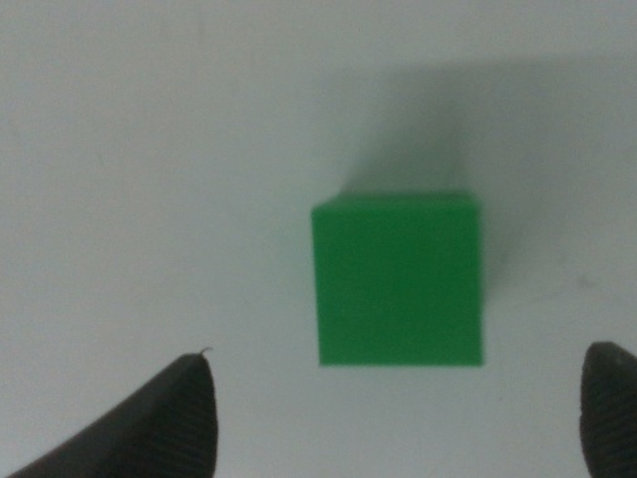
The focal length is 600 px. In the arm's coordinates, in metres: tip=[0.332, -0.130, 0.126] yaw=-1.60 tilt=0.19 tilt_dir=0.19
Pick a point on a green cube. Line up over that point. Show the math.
Green cube: pixel (397, 260)
Spot straight below the gripper: (400, 305)
Gap right in the picture ≈ 0.000 m
Gap up in the picture ≈ 0.013 m
Picture right, in the arm's axes = (cos(yaw), sin(yaw)) = (cos(-1.60), sin(-1.60)) = (-0.029, -1.000)
Picture up, in the arm's axes = (-sin(yaw), cos(yaw)) = (1.000, -0.029)
Move = gap right × picture right + gap up × picture up = 0.000 × (-0.029, -1.000) + 0.013 × (1.000, -0.029) = (0.013, 0.000) m
New position = tip + move = (0.332, -0.130) + (0.013, 0.000) = (0.345, -0.130) m
Length of the move = √(0.013² + 0.000²) = 0.013 m
Already lined up (within 0.02 m)? 0.013 < 0.02, so yes
